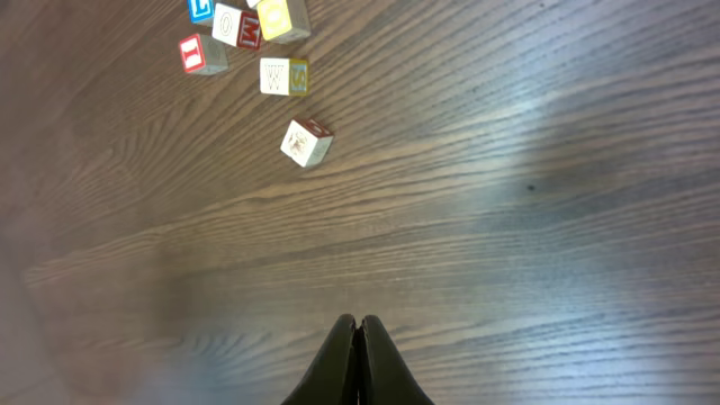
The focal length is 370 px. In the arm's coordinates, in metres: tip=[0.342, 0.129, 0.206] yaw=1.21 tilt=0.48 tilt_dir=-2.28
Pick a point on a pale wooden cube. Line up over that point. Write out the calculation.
Pale wooden cube: at (308, 136)
Going straight down, the gripper lands at: (480, 180)
Offset right in the picture: about -0.137 m
Offset up in the picture: about 0.029 m
Picture right, in the arm's axes = (cos(yaw), sin(yaw)) = (cos(1.21), sin(1.21)) = (0.353, 0.936)
Picture up, in the arm's axes = (-sin(yaw), cos(yaw)) = (-0.936, 0.353)
Move = offset right * picture right + offset up * picture up = -0.137 * (0.353, 0.936) + 0.029 * (-0.936, 0.353) = (-0.076, -0.118) m
New position = tip + move = (0.342, 0.129) + (-0.076, -0.118) = (0.266, 0.011) m
Length of the move = sqrt((-0.076)^2 + (-0.118)^2) = 0.140 m
Lined up to begin with (within 0.02 m)? 0.140 >= 0.02, so no
